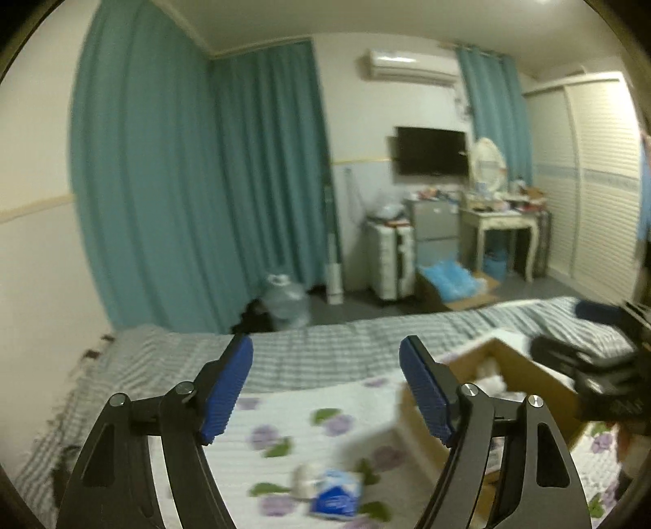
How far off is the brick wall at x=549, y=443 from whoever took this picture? The camera can't see the brick wall from here.
What's the distance to pixel x=326, y=204 from the camera position? Depth: 6.8 ft.
Find any box and give the pixel. x=525, y=379
The floral quilt at x=285, y=431 or pixel x=119, y=313, which one's closer? The floral quilt at x=285, y=431, I think.
I want to know how far pixel x=258, y=427 is from the camera. I'd say 1.1 ft.
